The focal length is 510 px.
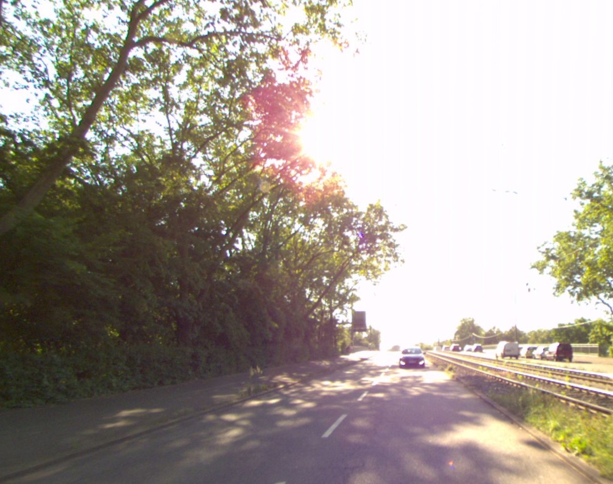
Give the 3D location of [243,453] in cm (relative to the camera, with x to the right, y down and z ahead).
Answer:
(-103, 347, 823)

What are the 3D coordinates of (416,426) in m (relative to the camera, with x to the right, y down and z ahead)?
(2.18, 3.65, 9.46)

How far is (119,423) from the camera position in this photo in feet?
38.7

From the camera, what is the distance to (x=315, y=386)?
2142 cm

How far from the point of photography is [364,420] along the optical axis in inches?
429

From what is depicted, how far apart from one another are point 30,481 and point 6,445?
272 cm

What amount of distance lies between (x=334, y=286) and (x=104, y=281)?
120 feet

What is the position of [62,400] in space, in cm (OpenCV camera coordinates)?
(-645, 437, 1468)

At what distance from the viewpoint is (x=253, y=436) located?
9.74 metres

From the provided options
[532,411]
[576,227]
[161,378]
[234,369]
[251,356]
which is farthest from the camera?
[576,227]

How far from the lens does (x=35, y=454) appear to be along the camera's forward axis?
864 cm

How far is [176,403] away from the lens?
15.4 m

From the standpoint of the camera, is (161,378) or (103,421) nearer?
(103,421)

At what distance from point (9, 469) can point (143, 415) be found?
17.5ft

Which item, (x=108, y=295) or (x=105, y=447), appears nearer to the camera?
(x=105, y=447)

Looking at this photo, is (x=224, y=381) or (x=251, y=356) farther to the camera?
(x=251, y=356)

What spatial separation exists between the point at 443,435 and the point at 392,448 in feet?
4.75

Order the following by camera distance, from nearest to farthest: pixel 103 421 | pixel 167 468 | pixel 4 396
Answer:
pixel 167 468
pixel 103 421
pixel 4 396

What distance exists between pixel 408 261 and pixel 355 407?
31.8 m

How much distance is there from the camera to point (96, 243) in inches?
607

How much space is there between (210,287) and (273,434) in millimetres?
14788

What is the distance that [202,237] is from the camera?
24.5 meters

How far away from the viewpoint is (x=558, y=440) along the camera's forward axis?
680 cm
